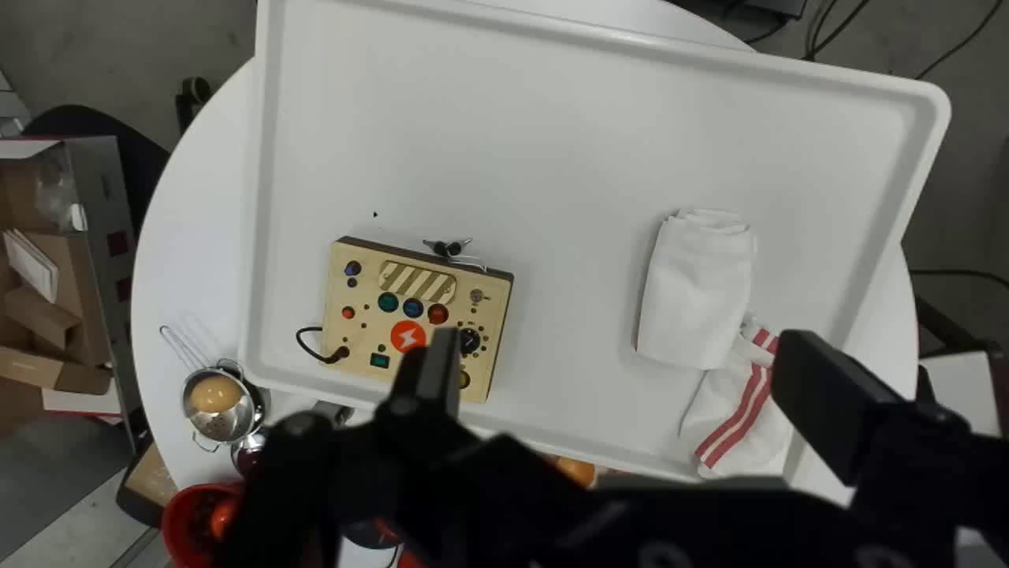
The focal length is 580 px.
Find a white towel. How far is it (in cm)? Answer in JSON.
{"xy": [695, 298], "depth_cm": 57.6}
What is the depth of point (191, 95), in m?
1.406
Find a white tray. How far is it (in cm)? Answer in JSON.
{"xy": [520, 131], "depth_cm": 58.7}
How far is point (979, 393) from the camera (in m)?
0.948
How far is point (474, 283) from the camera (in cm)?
60.4
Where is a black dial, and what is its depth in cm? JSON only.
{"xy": [470, 332], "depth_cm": 61.8}
